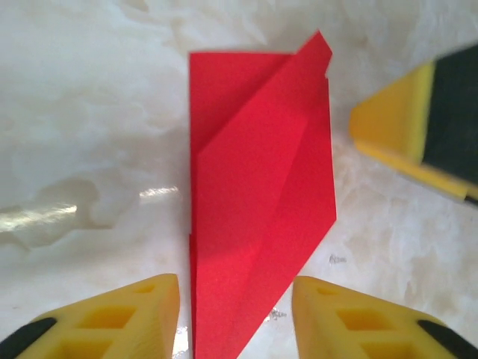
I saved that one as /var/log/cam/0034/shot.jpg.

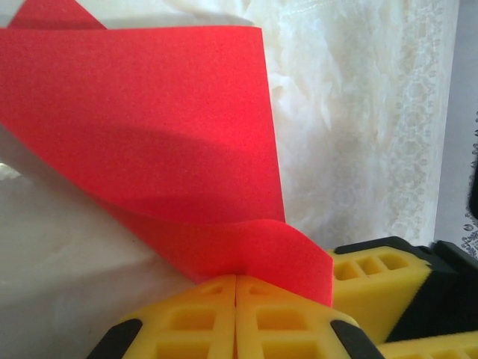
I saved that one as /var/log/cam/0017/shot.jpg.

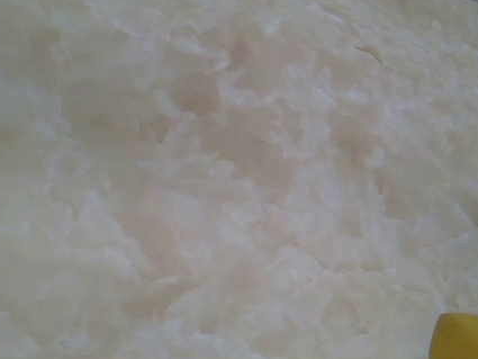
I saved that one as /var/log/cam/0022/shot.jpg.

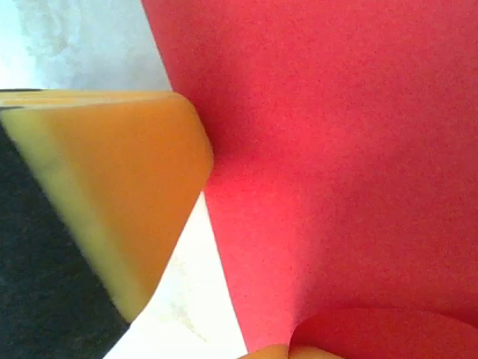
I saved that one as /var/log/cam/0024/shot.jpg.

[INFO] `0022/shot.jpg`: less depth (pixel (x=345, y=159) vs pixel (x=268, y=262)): pixel (x=268, y=262)
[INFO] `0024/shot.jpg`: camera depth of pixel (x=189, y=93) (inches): 3.9
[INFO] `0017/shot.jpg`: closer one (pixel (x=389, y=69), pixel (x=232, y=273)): pixel (x=232, y=273)
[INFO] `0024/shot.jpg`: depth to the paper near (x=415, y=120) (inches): 2.5
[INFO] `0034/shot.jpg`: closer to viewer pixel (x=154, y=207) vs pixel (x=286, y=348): pixel (x=154, y=207)
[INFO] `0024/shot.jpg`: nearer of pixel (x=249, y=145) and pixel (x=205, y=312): pixel (x=249, y=145)
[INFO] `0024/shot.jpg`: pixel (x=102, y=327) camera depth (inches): 2.5
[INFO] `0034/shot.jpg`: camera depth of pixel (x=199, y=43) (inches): 6.3
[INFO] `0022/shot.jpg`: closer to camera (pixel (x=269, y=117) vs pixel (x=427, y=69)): pixel (x=269, y=117)
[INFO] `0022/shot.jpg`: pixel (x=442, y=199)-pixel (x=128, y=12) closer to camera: pixel (x=128, y=12)
